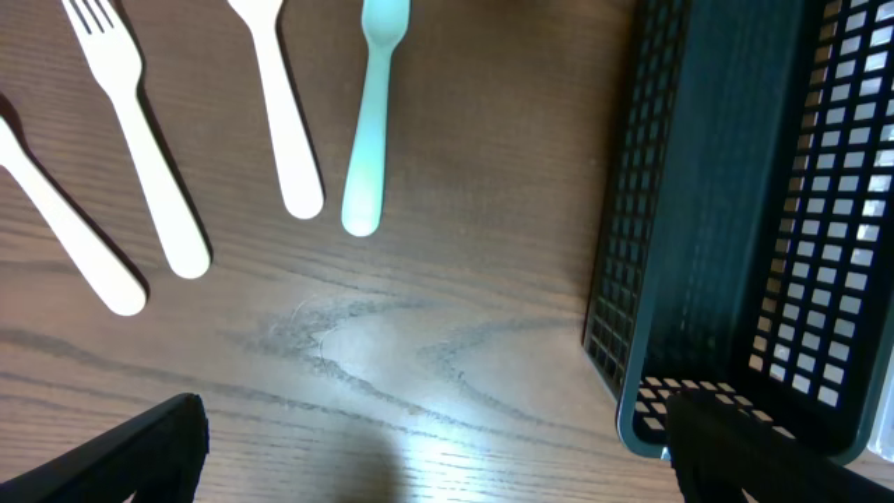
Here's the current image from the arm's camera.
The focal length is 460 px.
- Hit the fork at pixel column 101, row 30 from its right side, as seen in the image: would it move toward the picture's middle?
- no
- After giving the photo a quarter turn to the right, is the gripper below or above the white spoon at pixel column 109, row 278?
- below
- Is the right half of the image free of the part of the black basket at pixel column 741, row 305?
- no
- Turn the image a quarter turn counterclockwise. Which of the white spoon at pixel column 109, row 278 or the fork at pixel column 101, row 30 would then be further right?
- the white spoon
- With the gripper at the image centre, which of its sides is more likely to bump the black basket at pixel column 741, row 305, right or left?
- right
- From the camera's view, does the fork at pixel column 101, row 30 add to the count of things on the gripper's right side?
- no
